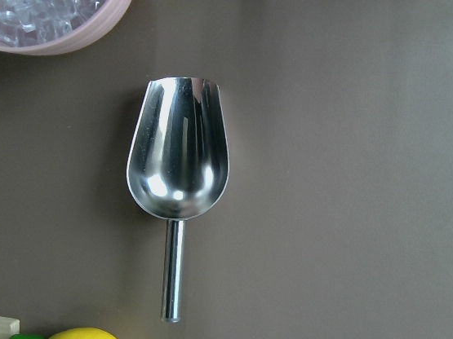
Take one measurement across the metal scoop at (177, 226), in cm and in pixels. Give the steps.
True size ~ 23.7 cm
Edge pixels: (177, 77), (177, 321)
Apparent size = 321 - 77 = 244 px
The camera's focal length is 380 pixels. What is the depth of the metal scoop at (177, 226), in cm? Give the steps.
Depth = focal length * true size / apparent size = 380 * 23.7 / 244 = 36.9 cm
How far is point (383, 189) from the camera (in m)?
0.385
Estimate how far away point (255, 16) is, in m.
0.383
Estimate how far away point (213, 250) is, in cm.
40.0
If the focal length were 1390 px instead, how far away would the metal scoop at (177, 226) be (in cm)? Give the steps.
Depth = focal length * true size / apparent size = 1390 * 23.7 / 244 = 135.0 cm
